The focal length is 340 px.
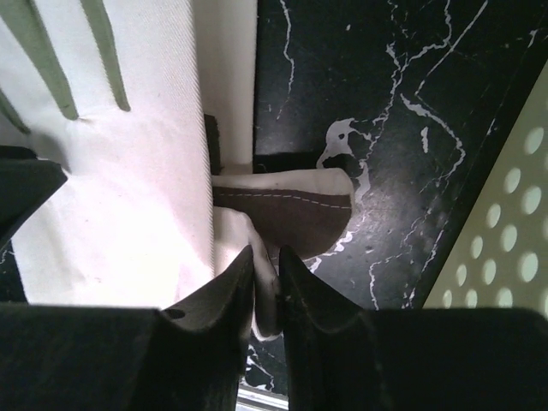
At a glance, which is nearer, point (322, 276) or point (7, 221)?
point (7, 221)

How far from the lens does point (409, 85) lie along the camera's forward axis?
131mm

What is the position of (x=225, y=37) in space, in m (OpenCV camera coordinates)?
(-0.020, -0.069, 0.134)

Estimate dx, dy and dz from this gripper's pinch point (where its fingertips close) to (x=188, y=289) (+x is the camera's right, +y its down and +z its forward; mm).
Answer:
(-42, 22, 25)

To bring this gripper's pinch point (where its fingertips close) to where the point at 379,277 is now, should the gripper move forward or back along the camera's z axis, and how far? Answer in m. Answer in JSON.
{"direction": "forward", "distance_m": 0.028}

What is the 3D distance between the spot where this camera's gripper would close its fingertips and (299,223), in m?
0.019

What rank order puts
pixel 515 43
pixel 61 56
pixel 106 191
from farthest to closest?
pixel 106 191
pixel 61 56
pixel 515 43

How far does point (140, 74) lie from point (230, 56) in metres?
0.037

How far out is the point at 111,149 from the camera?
153mm

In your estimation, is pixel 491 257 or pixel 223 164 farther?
pixel 223 164

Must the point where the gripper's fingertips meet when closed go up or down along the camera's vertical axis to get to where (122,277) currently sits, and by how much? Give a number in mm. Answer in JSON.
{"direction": "down", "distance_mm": 21}

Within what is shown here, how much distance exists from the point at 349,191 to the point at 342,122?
3.0cm

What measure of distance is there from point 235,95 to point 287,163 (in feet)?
0.124

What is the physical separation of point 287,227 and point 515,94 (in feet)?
0.339

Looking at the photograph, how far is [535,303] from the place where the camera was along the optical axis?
0.093 meters

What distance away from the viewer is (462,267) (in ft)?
0.469

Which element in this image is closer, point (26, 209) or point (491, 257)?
point (491, 257)

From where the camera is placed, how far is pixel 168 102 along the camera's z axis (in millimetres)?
134

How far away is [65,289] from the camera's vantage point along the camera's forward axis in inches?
8.11

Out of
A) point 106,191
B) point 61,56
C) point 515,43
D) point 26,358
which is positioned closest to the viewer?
point 26,358

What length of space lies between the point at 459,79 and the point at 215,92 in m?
0.098

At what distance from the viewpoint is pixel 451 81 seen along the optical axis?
128 mm

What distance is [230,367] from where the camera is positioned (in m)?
0.070

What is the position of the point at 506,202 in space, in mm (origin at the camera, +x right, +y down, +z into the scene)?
(84, -2, 121)

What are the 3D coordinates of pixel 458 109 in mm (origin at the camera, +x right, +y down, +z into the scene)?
(73, -40, 132)

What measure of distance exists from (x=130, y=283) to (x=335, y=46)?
0.543ft

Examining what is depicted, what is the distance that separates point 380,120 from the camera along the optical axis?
0.140 meters
